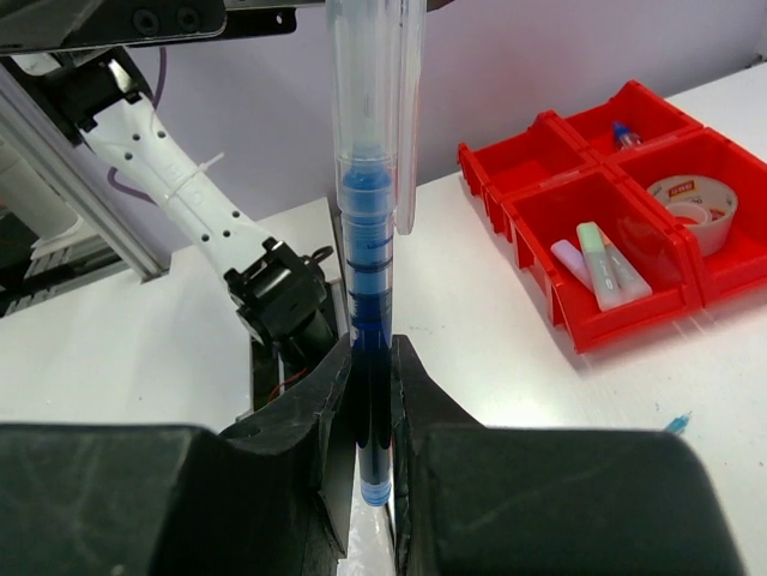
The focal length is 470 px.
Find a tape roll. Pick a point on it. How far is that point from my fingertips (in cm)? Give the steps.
Where the fingertips would meet: pixel (375, 345), depth ≈ 14.9 cm
Tape roll: pixel (714, 197), depth ≈ 49.5 cm
Ahead = object depth - fingertip depth = 49.5 - 14.9 = 34.6 cm
Right of the fingertips ≈ 34.7 cm
Down from the fingertips ≈ -11.2 cm
Distance = √(ahead² + right² + down²) = √(34.6² + 34.7² + (-11.2)²) = 50.3 cm
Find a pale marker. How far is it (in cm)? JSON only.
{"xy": [608, 294], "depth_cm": 45.1}
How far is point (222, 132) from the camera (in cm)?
64.3
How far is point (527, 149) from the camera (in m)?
0.661
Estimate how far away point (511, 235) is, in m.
0.558
